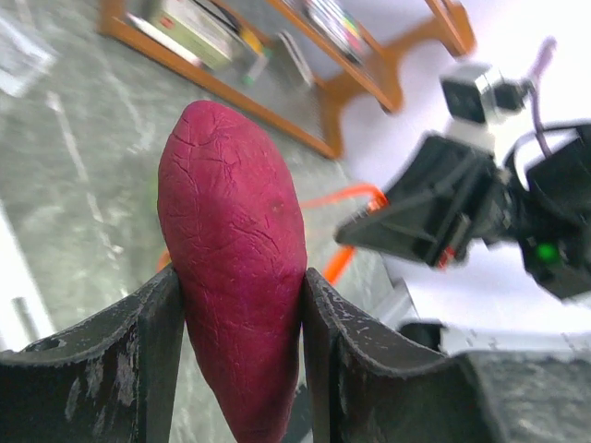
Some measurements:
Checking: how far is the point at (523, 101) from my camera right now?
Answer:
~31.8 cm
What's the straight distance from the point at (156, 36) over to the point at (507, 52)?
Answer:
~60.6 cm
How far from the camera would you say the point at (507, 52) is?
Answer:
~73.8 cm
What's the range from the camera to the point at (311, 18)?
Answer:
~55.7 cm
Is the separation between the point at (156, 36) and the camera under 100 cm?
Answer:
yes
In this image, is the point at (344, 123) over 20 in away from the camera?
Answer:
yes
